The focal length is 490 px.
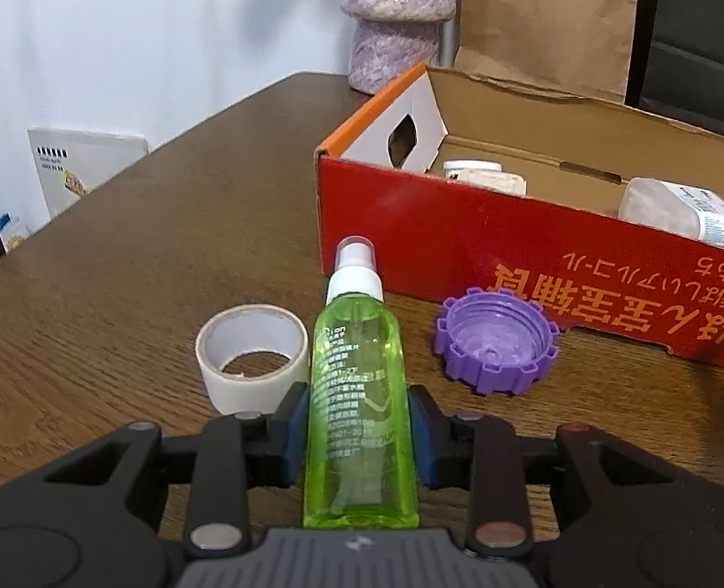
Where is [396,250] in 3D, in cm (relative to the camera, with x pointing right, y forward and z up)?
(1.7, 23.1, 2.1)

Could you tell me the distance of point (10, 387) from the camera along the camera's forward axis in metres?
0.186

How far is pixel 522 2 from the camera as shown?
1.465 feet

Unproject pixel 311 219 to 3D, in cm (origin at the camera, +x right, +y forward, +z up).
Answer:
(-3.2, 30.6, 4.7)

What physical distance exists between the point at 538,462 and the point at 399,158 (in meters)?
0.251

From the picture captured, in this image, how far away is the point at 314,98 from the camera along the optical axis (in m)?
0.515

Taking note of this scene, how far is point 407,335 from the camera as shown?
226 millimetres

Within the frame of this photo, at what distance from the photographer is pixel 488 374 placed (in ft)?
0.606

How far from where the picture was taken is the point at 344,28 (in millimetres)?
596

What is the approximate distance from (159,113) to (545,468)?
879mm

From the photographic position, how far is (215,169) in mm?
365

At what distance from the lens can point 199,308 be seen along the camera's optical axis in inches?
9.36

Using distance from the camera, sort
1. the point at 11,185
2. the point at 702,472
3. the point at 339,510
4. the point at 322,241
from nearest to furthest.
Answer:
the point at 339,510, the point at 702,472, the point at 322,241, the point at 11,185

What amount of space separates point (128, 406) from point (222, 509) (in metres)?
0.144

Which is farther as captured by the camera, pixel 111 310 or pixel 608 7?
pixel 608 7

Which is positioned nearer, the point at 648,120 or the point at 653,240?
the point at 653,240

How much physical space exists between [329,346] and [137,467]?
0.278ft

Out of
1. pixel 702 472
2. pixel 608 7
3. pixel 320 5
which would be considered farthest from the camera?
pixel 320 5

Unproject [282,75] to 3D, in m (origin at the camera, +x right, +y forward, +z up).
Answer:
(-0.119, 0.668, 0.326)

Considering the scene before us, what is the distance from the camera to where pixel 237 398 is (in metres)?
0.174

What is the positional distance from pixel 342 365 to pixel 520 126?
325 millimetres

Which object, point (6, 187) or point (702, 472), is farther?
point (6, 187)

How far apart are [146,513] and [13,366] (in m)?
0.183
